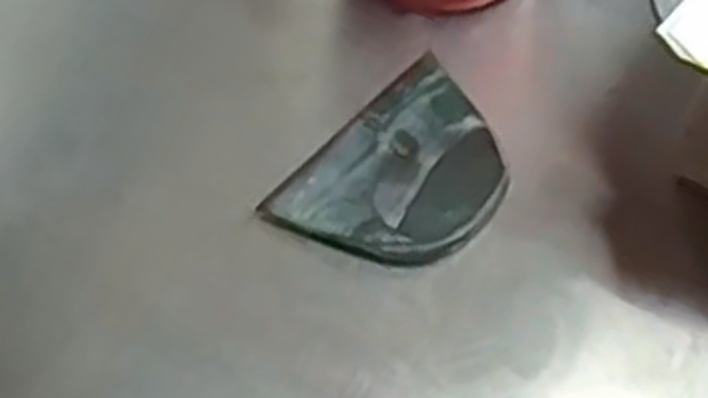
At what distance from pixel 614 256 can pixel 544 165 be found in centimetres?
4.0

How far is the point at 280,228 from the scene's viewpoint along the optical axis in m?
0.38

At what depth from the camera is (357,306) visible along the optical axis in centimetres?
36.6

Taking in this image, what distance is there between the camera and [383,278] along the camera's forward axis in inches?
14.60

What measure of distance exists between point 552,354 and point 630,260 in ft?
0.15

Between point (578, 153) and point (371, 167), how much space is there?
74 millimetres

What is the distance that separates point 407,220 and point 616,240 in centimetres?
7.0

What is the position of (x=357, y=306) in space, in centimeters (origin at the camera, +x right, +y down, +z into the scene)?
(0.1, 3.4, 36.6)

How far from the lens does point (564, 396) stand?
13.66 inches

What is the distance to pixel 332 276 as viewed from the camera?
14.67 inches

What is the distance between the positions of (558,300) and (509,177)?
4.7cm

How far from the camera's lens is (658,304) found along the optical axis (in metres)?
0.36

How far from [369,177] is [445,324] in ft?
0.18

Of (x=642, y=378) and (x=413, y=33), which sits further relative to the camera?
(x=413, y=33)

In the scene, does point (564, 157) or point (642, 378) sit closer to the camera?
point (642, 378)

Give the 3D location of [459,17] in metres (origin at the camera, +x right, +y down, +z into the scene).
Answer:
(0.040, -0.069, 0.438)

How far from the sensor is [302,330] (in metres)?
0.36

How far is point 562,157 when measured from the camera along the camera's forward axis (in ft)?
1.30

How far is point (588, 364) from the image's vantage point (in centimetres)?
35.3

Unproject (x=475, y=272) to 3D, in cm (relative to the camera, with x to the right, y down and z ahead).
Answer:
(3.9, 2.3, 37.1)
